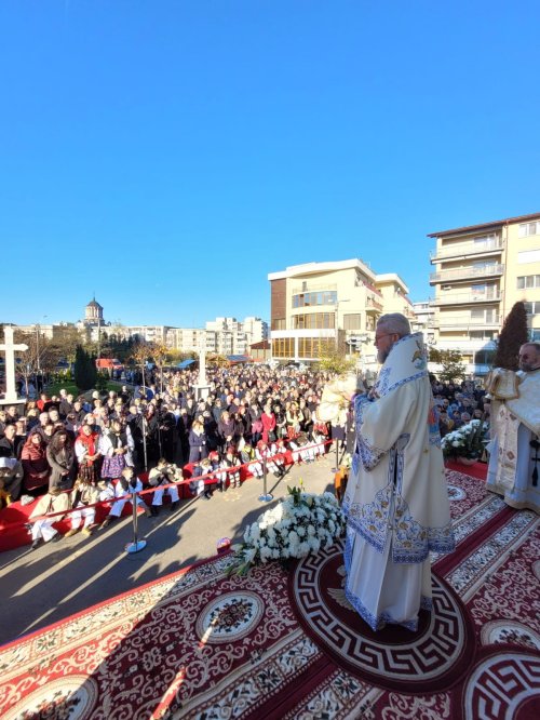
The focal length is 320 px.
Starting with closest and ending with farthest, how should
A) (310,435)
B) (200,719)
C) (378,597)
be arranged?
(200,719), (378,597), (310,435)

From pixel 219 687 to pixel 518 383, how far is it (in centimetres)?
486

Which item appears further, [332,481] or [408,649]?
[332,481]

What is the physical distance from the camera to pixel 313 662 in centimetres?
245

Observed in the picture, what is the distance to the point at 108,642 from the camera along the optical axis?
2723 millimetres

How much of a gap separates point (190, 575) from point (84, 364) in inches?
1034

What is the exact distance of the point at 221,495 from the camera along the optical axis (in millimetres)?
7035

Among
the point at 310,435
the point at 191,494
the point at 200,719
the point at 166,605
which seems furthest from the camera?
the point at 310,435

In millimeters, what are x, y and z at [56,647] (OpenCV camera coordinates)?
(-1830, 2460, 2719)

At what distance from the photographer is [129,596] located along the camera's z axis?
328 cm

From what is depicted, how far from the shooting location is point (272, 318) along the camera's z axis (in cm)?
4775

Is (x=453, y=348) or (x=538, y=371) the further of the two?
(x=453, y=348)

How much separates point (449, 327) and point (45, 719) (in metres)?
34.3

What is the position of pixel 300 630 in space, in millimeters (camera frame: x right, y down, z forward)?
(265, 2326, 2725)

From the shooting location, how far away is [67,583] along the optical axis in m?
4.27

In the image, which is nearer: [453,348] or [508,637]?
[508,637]

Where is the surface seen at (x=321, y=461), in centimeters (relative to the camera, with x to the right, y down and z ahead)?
(149, 293, 920)

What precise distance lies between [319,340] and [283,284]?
11.6 meters

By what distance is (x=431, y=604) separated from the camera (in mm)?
2771

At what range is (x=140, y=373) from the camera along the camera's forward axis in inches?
1314

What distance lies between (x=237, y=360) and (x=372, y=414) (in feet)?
157

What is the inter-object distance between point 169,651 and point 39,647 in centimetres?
117

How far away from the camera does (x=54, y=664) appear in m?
2.55
